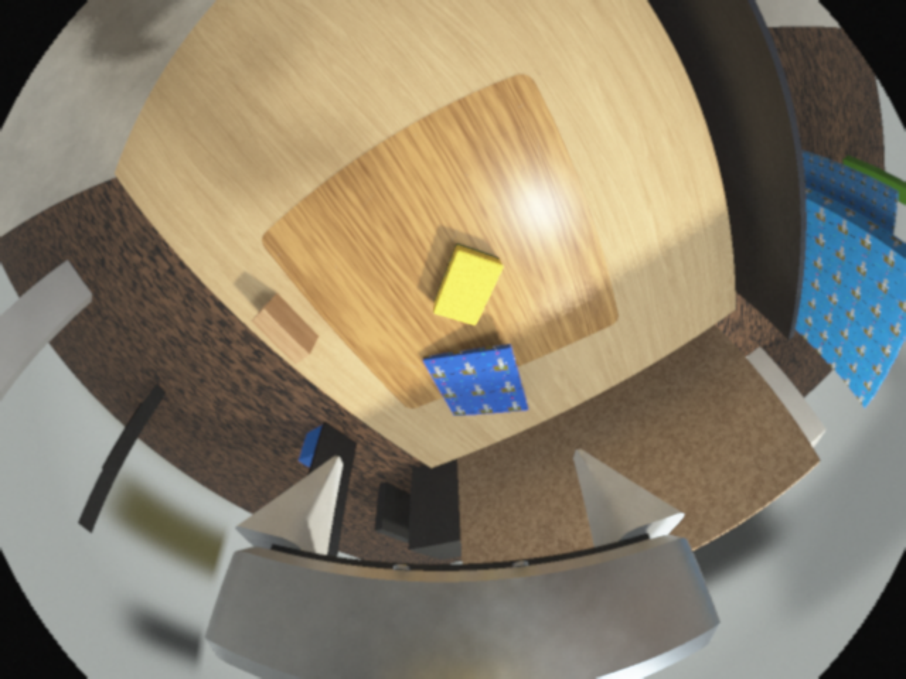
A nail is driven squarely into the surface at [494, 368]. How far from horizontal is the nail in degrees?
77 deg
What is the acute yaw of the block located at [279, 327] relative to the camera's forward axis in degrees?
30 deg
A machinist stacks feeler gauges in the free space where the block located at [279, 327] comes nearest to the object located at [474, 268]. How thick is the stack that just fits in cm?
20.3 centimetres
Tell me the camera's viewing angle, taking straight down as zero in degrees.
37 deg
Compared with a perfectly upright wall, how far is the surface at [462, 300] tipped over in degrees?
90 deg
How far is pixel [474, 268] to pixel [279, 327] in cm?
29.7 centimetres
